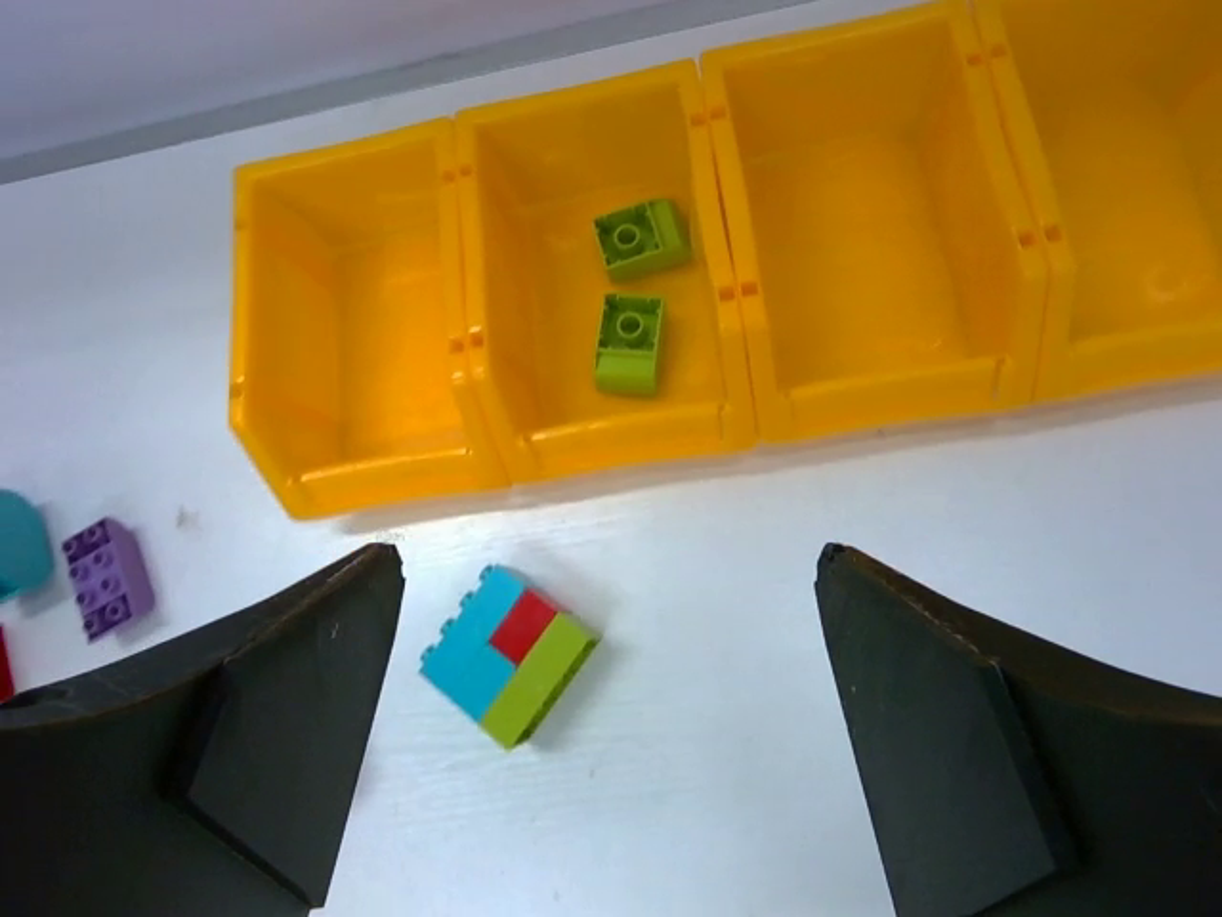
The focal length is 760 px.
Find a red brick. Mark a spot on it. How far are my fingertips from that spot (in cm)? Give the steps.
Where the fingertips would meet: at (604, 561), depth ≈ 14.9 cm
Red brick: at (531, 612), depth ≈ 35.0 cm
Forward = object depth - fingertip depth = 35.0 - 14.9 = 20.1 cm
Right of the fingertips ≈ -3.4 cm
Down from the fingertips ≈ 5.2 cm
Straight-line distance = sqrt(forward^2 + right^2 + down^2) = sqrt(20.1^2 + (-3.4)^2 + 5.2^2) = 21.0 cm
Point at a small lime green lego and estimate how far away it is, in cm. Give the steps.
Position in the image: (642, 239)
Edge pixels: (633, 207), (652, 271)
Size in pixels = sqrt((652 - 633)^2 + (271 - 207)^2) = 67 px
Real size ≈ 3.5 cm
Depth = focal length * real size / size in pixels = 760 * 3.5 / 67 = 39.7 cm
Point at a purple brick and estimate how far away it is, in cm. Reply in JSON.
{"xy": [104, 554], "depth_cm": 41.0}
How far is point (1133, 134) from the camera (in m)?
0.373
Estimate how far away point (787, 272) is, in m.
0.392
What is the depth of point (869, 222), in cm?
38.9
